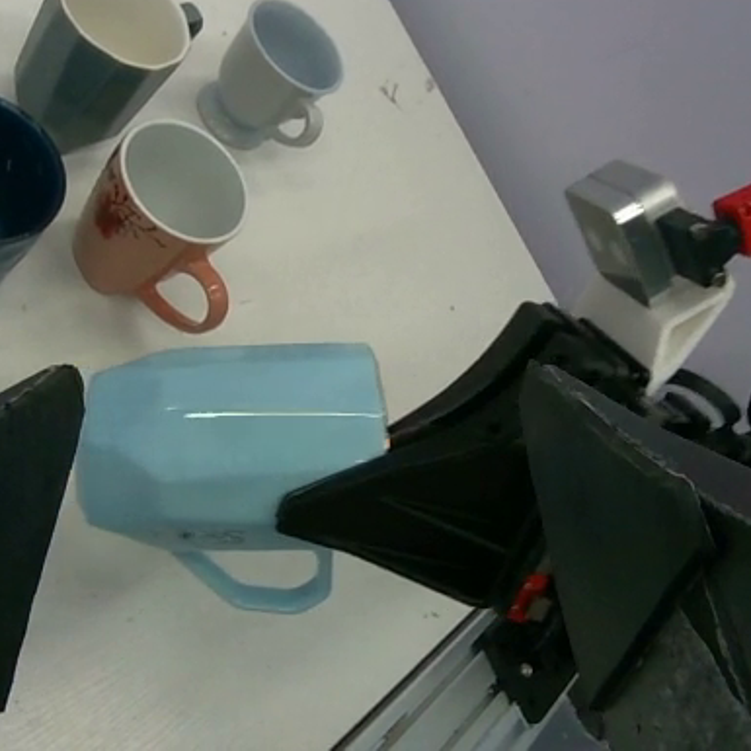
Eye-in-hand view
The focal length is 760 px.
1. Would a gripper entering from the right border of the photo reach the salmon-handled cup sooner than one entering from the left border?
no
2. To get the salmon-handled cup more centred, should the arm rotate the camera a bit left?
yes
